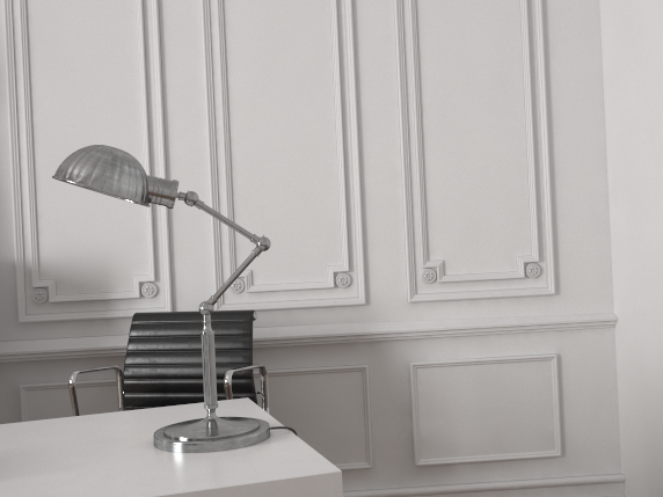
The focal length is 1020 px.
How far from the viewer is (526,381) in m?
4.08

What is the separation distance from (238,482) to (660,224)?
7.44ft

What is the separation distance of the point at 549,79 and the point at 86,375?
2167 mm

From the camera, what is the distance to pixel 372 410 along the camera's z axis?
408 centimetres

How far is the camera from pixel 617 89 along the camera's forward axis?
395 cm

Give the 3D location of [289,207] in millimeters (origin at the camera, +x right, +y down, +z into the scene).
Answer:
(-165, -161, 4044)

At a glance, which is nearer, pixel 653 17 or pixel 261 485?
pixel 261 485

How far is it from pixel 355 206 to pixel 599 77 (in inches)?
43.8

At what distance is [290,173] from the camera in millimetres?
4037

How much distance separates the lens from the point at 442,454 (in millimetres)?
4080

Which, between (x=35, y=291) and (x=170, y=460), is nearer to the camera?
(x=170, y=460)

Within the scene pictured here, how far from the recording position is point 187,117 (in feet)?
13.2

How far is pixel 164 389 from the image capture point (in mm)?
3724

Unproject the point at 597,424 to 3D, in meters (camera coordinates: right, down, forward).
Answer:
(1.07, 0.71, 4.10)

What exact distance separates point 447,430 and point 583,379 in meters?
0.58

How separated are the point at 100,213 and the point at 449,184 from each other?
4.50ft

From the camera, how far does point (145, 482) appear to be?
81.8 inches

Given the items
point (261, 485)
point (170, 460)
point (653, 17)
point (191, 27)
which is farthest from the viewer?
point (191, 27)

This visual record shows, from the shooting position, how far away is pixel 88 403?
4053 mm

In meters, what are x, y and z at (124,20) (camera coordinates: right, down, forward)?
(-0.81, -0.89, 4.00)

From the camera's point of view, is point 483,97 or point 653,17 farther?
point 483,97

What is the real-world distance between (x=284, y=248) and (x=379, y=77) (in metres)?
0.78

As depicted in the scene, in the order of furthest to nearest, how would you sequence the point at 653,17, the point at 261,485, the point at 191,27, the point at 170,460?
1. the point at 191,27
2. the point at 653,17
3. the point at 170,460
4. the point at 261,485
